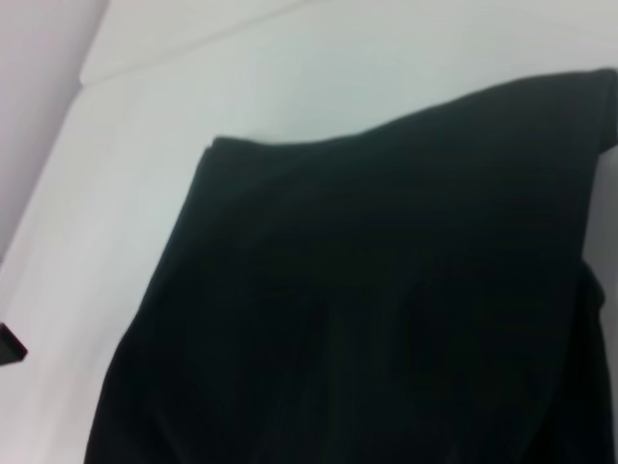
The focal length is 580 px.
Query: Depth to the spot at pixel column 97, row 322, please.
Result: The depth is 45.0 centimetres.
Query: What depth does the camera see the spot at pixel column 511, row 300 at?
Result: Its depth is about 23.2 centimetres.
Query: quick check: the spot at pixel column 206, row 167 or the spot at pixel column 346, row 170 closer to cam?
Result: Looks like the spot at pixel column 346, row 170.
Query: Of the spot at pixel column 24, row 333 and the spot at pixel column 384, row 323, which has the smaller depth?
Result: The spot at pixel column 384, row 323, it seems.
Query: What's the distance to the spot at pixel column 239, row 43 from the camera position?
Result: It's 47.5 centimetres away.
